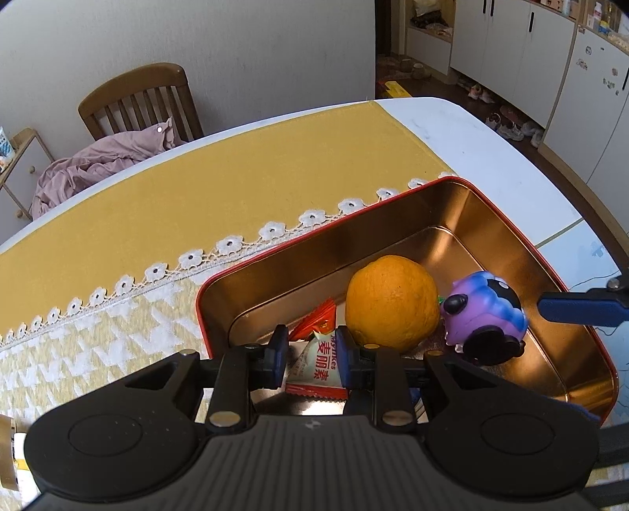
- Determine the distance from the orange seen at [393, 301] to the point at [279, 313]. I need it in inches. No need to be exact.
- 3 in
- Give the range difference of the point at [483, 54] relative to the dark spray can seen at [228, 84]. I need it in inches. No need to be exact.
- not in view
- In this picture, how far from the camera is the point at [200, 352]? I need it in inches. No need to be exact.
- 7 in
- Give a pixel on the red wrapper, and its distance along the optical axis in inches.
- [318, 320], 6 in
